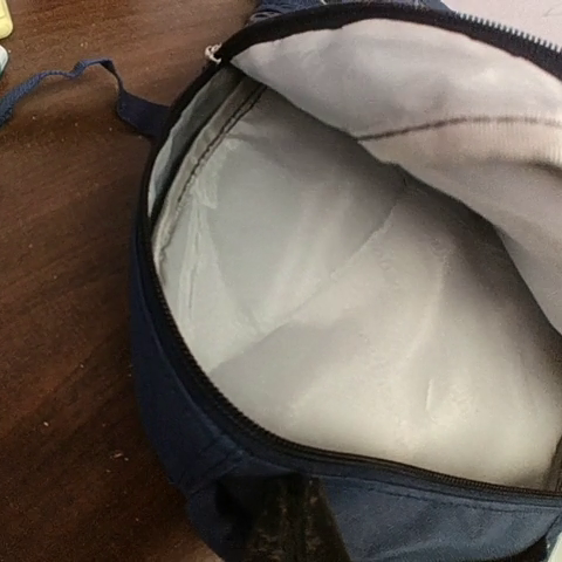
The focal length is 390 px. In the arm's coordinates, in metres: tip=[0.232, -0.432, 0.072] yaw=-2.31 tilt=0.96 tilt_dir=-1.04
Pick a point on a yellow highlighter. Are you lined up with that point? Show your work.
Yellow highlighter: at (1, 29)
Going straight down, the gripper lands at: (295, 497)
Error right in the picture ≈ -0.190 m
Error up in the picture ≈ 0.232 m
Picture right, in the arm's axes = (cos(yaw), sin(yaw)) = (cos(-2.31), sin(-2.31)) = (-0.674, -0.739)
Picture up, in the arm's axes = (-sin(yaw), cos(yaw)) = (0.739, -0.674)
Move = error right * picture right + error up * picture up = -0.190 * (-0.674, -0.739) + 0.232 * (0.739, -0.674) = (0.300, -0.016) m
Goal = tip + move = (0.232, -0.432) + (0.300, -0.016) = (0.532, -0.448) m
Distance to move = sqrt(0.300^2 + (-0.016)^2) = 0.300 m
Lined up (within 0.02 m)? 0.300 >= 0.02, so no
